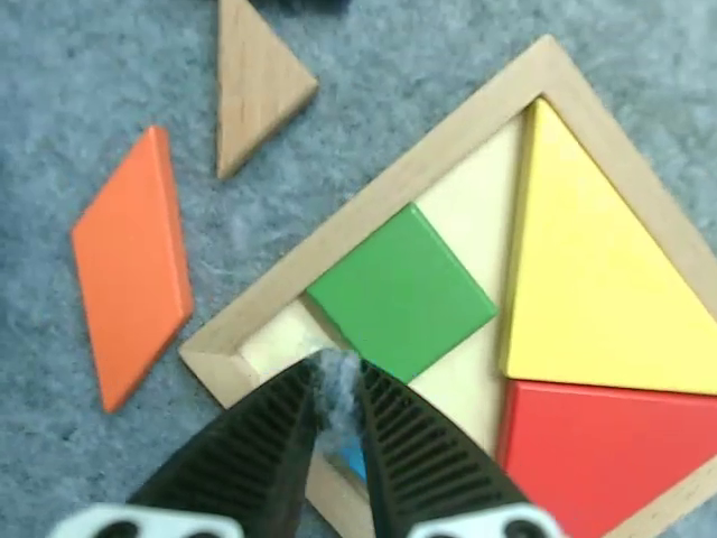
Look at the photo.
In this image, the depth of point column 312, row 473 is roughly 14 centimetres.
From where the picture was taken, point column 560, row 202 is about 13 centimetres away.
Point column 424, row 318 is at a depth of 13 centimetres.
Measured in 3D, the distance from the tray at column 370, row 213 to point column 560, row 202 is 5 centimetres.
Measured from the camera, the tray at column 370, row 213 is 13 centimetres away.
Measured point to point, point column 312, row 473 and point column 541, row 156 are 10 centimetres apart.
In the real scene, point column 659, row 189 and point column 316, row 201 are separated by 9 centimetres, point to point.
